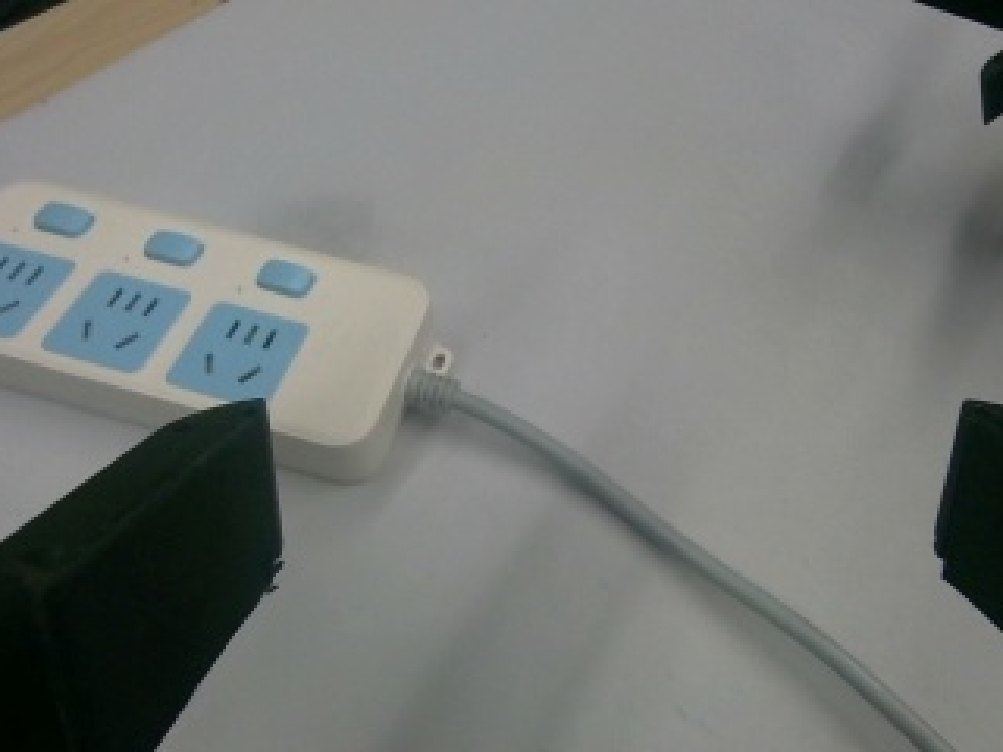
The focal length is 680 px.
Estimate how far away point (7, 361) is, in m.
0.213
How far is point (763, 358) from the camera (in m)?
0.276
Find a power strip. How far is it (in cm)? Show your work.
Pixel: (123, 308)
Edge pixels: (143, 422), (200, 223)
Size in the image = √((200 − 143)² + (422 − 223)²) = 207 px
True size ≈ 7.4 cm
Depth = focal length × true size / size in the image = 680 × 7.4 / 207 = 24.3 cm
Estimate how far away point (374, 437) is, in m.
0.216
